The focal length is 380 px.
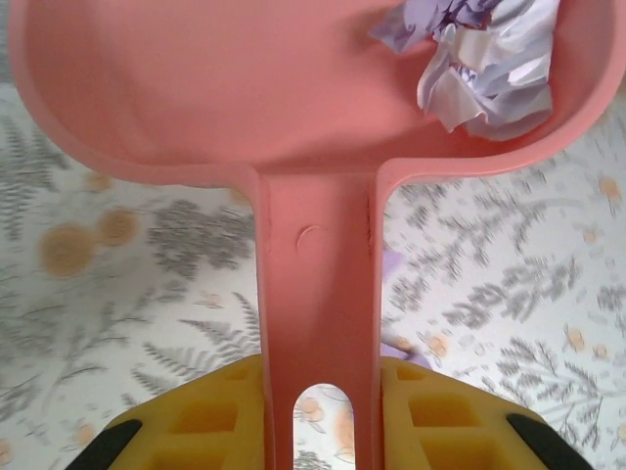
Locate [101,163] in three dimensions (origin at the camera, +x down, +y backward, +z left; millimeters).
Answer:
(-15, -77, 44)

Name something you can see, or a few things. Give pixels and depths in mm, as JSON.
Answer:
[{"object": "pink dustpan", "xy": [196, 88], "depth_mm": 112}]

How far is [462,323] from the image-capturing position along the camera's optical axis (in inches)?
10.63

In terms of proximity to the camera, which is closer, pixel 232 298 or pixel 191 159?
pixel 191 159

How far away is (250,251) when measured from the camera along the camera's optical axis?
0.278 metres

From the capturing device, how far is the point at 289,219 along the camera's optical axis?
76mm

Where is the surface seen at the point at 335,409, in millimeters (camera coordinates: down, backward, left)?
(120, -262, -13)

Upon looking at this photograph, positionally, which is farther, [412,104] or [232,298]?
[232,298]

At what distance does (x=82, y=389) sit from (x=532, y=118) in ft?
1.011

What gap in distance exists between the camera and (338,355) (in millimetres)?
77

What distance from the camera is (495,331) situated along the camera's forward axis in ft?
0.883

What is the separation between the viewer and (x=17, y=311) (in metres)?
0.272

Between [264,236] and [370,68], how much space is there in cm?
6.8

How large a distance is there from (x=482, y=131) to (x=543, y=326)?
0.220 m

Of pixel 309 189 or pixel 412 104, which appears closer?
pixel 309 189

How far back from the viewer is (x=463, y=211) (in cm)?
28.2

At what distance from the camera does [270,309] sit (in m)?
0.077

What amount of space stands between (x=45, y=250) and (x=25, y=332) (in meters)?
0.060
